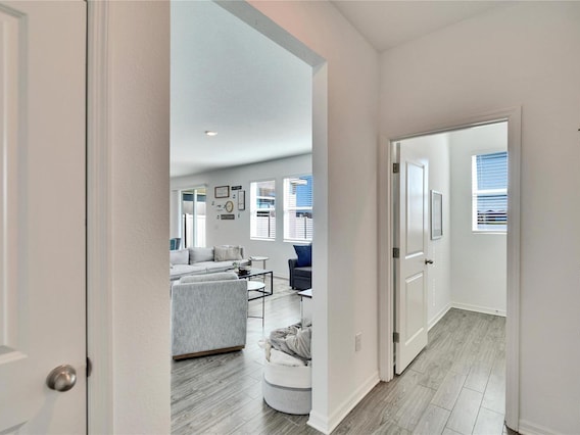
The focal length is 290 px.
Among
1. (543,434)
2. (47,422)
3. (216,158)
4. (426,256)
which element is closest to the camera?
(47,422)

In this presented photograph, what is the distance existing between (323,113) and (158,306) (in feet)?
4.64

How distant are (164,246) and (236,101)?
2676mm

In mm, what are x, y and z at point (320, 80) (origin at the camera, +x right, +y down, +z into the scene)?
(193, -867, 1806)

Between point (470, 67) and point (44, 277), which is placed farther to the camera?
point (470, 67)

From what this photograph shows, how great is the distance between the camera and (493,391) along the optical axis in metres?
2.15

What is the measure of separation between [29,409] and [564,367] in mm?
2463

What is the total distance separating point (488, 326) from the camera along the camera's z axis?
3399mm

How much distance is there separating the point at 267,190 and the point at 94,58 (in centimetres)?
597

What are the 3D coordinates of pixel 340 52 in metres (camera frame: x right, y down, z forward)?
(0.34, -1.11, 1.92)

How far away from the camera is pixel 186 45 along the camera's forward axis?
2.21 metres

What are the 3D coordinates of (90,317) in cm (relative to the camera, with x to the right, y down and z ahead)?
(-58, 29, 86)

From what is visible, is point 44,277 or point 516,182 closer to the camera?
point 44,277

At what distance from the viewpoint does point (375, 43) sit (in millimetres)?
2271

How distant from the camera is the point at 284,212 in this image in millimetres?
6414

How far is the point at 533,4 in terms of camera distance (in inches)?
68.2

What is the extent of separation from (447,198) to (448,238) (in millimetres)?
583

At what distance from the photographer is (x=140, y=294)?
939mm

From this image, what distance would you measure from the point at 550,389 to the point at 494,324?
206cm

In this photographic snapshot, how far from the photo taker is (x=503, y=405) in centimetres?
198

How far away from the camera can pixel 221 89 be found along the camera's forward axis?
297 cm

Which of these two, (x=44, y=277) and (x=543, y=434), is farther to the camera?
(x=543, y=434)

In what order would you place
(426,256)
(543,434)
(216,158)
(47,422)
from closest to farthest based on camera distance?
(47,422)
(543,434)
(426,256)
(216,158)
